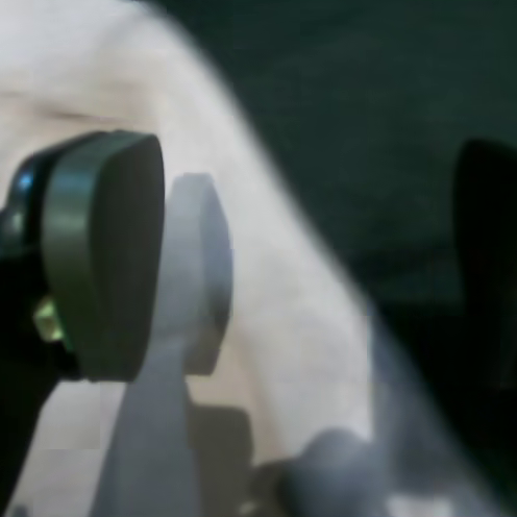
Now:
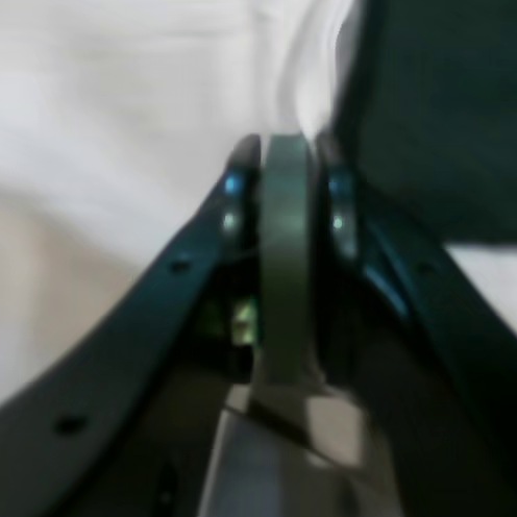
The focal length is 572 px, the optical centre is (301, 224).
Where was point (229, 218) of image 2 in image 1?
on the gripper
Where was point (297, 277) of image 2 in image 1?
on the gripper
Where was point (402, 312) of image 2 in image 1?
on the gripper
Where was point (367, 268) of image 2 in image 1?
on the gripper
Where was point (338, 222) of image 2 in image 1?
on the gripper
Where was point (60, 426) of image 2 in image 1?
on the gripper
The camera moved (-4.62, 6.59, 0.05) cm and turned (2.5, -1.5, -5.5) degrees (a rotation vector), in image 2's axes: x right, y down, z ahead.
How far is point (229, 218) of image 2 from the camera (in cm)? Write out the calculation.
In image 1: it moves with the camera, so can't triangulate
Depth: about 9.3 cm
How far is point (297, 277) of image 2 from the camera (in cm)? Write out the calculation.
In image 1: it moves with the camera, so can't triangulate
Depth: about 9.2 cm
